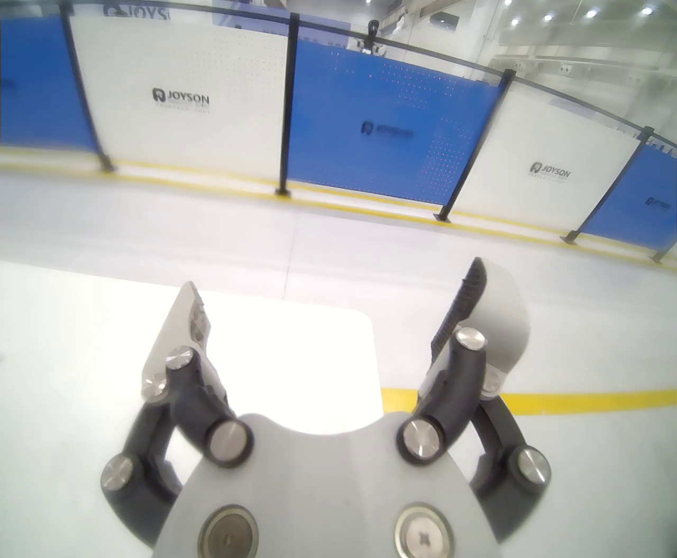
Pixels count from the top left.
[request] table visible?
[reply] yes
